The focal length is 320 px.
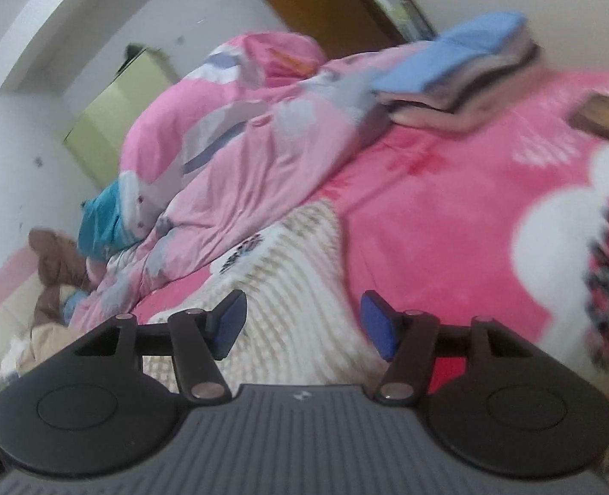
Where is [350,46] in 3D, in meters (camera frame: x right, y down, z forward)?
(0.369, -1.580, 2.151)

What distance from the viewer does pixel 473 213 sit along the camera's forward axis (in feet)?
0.87

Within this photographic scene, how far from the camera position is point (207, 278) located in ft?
2.20

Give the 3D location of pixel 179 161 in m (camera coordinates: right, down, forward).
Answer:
(-0.368, -0.249, 0.862)

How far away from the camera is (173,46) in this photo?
7.157ft

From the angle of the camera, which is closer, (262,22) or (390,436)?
(390,436)

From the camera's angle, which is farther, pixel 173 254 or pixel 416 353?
pixel 173 254

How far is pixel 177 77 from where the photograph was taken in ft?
7.25

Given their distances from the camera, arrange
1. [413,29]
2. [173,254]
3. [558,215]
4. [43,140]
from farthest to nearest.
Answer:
1. [413,29]
2. [43,140]
3. [173,254]
4. [558,215]

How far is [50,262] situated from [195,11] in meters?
2.27

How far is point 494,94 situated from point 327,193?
1.115ft

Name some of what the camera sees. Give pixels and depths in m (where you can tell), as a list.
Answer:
- bed cover (447, 225): 0.282 m
- quilt (228, 152): 0.744 m
- sweater (292, 284)

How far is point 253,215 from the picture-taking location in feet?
2.22

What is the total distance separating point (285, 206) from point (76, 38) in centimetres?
307.2

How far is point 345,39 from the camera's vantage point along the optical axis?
6.967 feet

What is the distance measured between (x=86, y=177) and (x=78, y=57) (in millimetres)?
1251

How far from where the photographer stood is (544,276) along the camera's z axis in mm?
168

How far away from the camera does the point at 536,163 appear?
0.24 m
